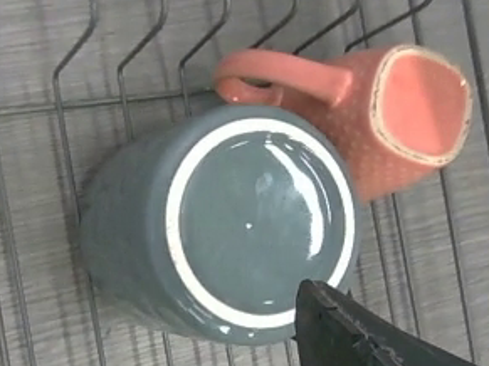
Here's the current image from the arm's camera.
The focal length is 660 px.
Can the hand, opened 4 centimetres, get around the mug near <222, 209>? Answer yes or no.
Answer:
No
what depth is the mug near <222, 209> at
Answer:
8.6 inches
